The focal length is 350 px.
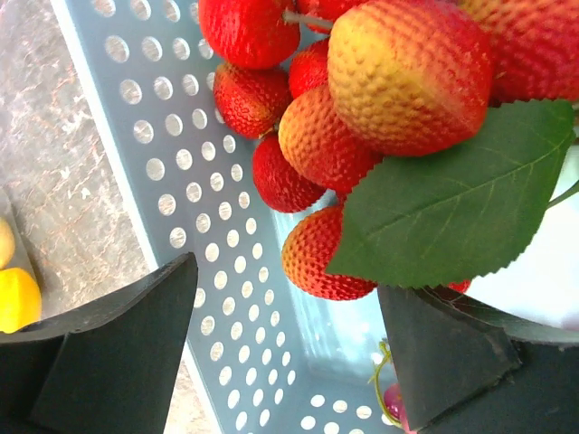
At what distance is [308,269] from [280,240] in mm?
71

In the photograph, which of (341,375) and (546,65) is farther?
(341,375)

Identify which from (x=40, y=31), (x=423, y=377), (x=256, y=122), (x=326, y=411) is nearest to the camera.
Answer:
(x=423, y=377)

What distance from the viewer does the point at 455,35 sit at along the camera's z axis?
0.074 m

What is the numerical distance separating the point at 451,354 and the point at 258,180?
102 millimetres

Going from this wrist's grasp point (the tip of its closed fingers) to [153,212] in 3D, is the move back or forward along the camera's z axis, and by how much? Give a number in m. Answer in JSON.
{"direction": "back", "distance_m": 0.021}

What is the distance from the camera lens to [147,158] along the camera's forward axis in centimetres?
12.7

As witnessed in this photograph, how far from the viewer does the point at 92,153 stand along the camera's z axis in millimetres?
262

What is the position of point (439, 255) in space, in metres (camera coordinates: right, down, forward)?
(0.034, 0.009, 0.080)

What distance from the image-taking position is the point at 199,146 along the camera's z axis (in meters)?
0.148

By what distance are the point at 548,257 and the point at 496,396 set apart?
10.9cm

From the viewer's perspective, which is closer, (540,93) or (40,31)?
(540,93)

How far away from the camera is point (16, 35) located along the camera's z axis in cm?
25.1

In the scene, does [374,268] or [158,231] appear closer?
[374,268]

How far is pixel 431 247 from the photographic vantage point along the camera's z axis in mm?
81

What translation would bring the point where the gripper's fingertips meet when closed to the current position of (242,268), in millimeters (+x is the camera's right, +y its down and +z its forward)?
(-22, 8, 28)

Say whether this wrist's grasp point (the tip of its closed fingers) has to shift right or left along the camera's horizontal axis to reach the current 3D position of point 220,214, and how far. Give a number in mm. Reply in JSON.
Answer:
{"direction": "left", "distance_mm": 29}

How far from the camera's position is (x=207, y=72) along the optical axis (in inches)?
5.98

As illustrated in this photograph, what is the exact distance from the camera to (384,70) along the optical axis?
75mm

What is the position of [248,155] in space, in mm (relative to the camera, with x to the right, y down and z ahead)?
(-20, -31, 176)

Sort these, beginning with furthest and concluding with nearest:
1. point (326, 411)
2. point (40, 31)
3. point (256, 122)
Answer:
point (40, 31) → point (326, 411) → point (256, 122)

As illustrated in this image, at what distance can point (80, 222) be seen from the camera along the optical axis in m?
0.306

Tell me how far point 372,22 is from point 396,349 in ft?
0.327

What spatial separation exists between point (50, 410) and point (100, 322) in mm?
19

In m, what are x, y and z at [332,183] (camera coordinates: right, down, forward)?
(0.014, -0.011, 0.112)

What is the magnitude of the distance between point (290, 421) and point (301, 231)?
129 millimetres

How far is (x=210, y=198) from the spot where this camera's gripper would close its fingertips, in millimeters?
42
